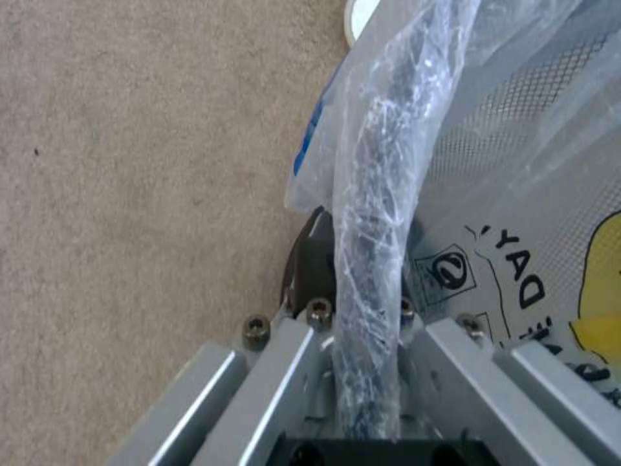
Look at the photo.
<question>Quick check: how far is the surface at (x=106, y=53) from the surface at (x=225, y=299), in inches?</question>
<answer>9.5</answer>
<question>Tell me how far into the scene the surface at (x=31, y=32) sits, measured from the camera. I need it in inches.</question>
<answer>12.8</answer>
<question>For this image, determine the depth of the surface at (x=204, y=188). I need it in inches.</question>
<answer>14.2</answer>
